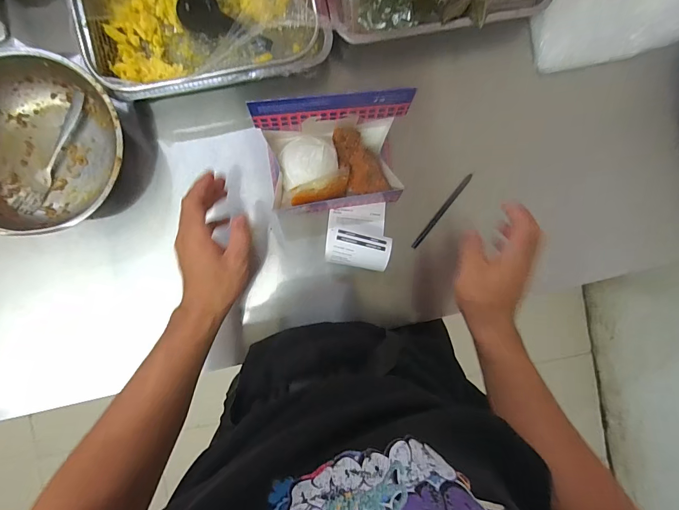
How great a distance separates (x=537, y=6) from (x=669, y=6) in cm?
18.9

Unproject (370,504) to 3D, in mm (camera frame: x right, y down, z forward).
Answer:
(17, 134, 200)

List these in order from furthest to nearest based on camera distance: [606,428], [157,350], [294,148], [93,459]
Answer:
[606,428], [294,148], [157,350], [93,459]

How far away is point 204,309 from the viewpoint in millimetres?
397

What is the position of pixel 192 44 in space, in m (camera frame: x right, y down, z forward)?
(-0.207, -0.297, 0.526)

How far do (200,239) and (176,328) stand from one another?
9.8 centimetres

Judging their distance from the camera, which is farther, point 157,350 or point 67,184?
point 67,184

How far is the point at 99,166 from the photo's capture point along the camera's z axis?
52.1 cm

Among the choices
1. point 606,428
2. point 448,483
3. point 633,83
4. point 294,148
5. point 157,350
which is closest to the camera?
point 448,483

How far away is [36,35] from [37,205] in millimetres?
248

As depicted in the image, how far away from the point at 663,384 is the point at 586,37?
97.9 cm

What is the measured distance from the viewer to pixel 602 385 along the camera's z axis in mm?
1326

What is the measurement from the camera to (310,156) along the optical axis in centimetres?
48.6

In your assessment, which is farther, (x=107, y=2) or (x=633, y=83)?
(x=633, y=83)

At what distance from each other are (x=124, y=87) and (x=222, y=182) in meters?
0.170

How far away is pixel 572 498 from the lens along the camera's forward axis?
317 millimetres

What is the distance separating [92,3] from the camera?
48.4cm

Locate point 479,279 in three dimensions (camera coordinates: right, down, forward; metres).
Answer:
(0.158, 0.027, 0.423)

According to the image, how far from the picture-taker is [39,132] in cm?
51.5

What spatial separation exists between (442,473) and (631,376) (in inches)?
50.48

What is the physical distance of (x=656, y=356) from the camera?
100.0cm

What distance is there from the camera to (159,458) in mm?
359

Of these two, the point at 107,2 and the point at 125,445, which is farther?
the point at 107,2
